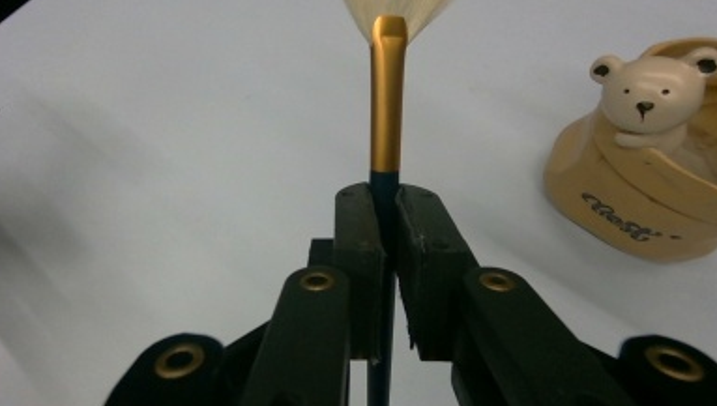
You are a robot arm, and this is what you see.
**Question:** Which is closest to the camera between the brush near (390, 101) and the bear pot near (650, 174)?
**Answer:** It looks like the brush is nearer.

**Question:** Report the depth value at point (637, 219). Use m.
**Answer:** Its depth is about 0.173 m.

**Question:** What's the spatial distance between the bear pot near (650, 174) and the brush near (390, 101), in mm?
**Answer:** 123 mm

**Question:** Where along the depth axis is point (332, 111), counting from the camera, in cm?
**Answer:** About 26.5 cm from the camera.

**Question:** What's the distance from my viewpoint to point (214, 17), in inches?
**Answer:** Approximately 12.4 in.

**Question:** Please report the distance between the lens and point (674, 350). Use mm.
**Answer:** About 56 mm from the camera.

